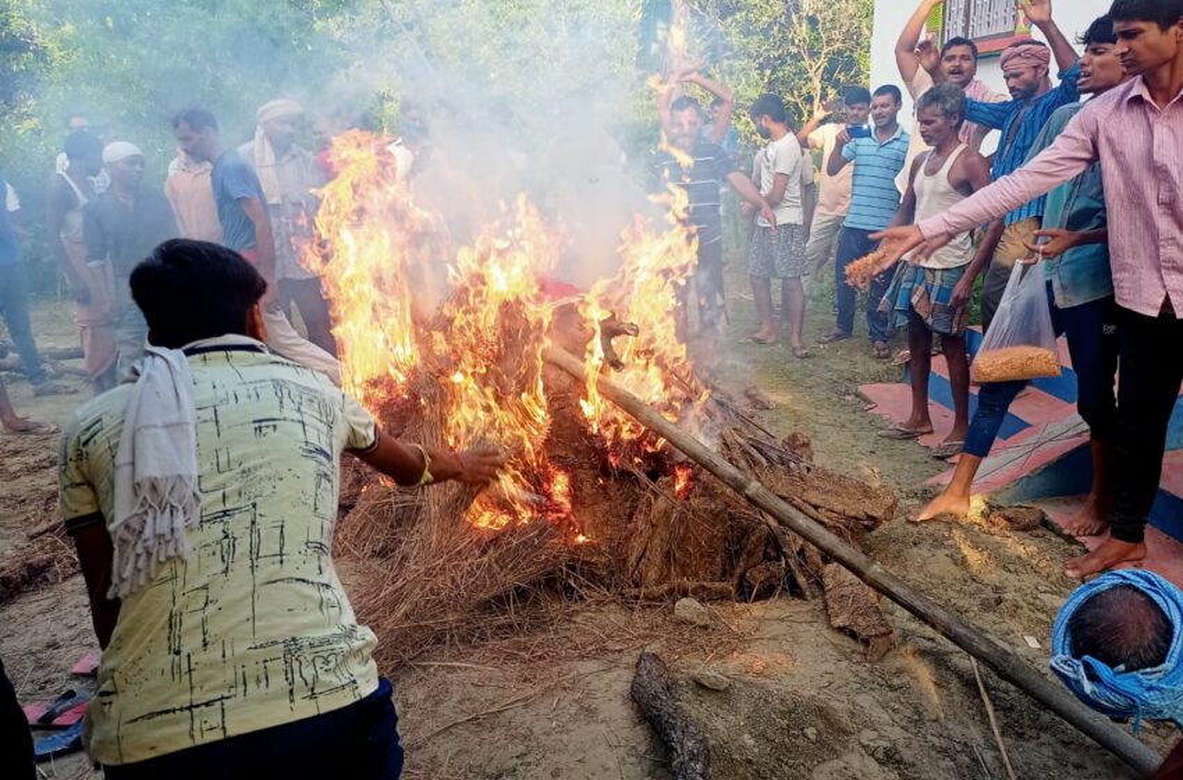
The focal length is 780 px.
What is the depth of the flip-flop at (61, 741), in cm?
315.4
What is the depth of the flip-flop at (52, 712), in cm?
339.5
